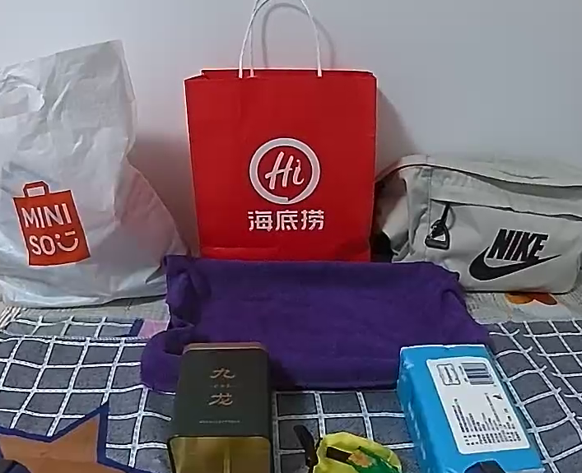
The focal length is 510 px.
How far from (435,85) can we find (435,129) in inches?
2.64

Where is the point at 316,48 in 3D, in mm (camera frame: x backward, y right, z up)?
(-678, 39, 266)

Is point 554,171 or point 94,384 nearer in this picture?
point 94,384

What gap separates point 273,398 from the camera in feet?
1.542

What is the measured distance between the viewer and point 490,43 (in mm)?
687

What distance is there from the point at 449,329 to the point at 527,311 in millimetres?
171

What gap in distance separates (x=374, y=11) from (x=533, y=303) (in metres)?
0.462

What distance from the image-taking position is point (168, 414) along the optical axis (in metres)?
0.442

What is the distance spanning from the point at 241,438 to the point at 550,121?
0.695 m

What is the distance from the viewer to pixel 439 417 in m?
0.374

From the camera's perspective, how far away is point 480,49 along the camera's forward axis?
2.265 feet

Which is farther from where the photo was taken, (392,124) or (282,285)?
(392,124)

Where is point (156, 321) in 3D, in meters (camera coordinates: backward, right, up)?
(-0.584, -0.160, -0.100)

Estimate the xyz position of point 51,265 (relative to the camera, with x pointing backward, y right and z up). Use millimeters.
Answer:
(-556, -284, -27)

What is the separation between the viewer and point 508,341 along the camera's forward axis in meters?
0.557

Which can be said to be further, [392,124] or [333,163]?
[392,124]

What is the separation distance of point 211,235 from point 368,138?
0.235 metres

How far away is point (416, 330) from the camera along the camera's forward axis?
0.572m

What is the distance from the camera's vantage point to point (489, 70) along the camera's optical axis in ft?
2.306

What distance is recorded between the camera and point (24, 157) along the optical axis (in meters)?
0.500

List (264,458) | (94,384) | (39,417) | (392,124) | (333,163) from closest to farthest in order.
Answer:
(264,458) → (39,417) → (94,384) → (333,163) → (392,124)

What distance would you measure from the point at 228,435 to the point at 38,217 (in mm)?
351

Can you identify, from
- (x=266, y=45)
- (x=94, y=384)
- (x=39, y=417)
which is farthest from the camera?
(x=266, y=45)
